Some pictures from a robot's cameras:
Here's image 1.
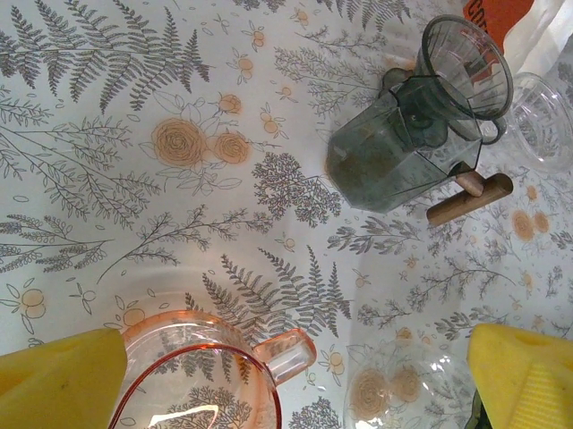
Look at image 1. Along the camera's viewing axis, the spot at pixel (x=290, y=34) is 13.3 inches out.
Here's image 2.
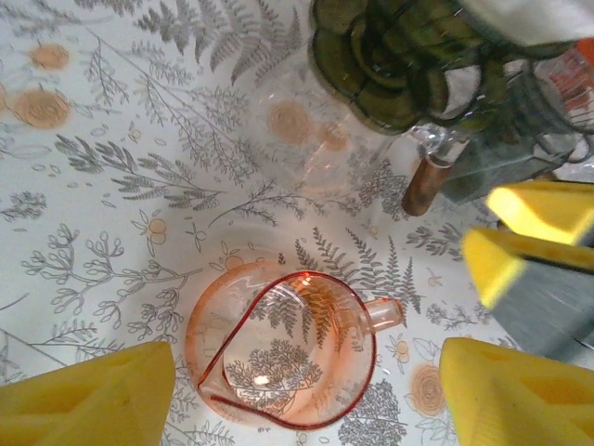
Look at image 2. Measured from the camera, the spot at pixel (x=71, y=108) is 9.4 inches away.
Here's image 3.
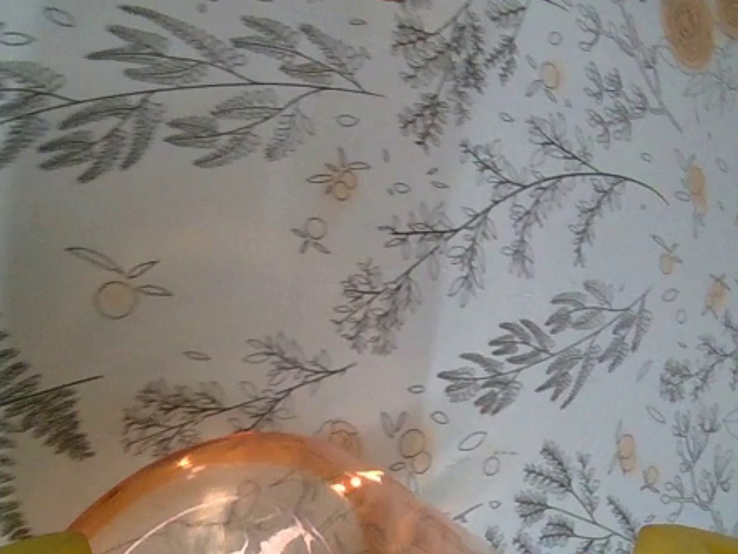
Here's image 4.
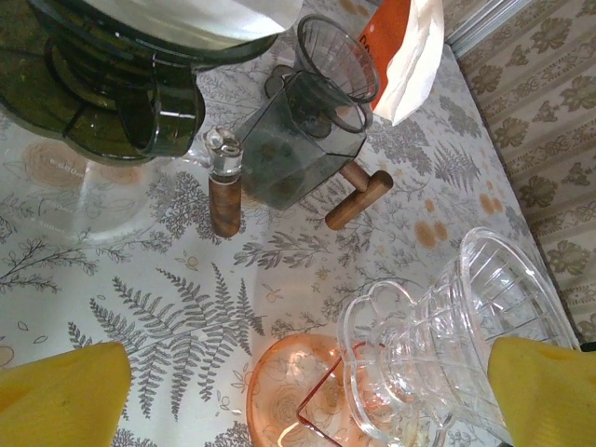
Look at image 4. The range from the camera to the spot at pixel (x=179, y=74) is 4.6 inches.
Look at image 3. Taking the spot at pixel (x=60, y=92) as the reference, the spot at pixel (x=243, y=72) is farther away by 1.0 inches.
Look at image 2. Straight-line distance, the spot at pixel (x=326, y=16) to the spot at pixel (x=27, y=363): 9.8 inches.
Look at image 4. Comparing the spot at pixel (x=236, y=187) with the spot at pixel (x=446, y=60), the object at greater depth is the spot at pixel (x=446, y=60).
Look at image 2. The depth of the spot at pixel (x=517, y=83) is 11.2 inches.
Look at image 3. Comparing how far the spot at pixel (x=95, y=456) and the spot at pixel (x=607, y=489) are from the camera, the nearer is the spot at pixel (x=95, y=456).
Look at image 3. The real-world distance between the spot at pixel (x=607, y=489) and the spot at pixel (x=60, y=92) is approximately 8.2 inches.
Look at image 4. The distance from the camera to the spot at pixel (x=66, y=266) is 9.1 inches.
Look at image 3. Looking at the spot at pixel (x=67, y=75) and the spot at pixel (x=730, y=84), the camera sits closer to the spot at pixel (x=67, y=75).
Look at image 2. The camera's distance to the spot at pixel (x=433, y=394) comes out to 11.8 inches.
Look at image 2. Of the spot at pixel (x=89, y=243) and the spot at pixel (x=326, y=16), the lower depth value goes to the spot at pixel (x=326, y=16).
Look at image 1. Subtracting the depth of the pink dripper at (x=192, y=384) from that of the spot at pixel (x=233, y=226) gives 1.5 inches.
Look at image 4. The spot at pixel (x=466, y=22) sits 32.1 inches from the camera.
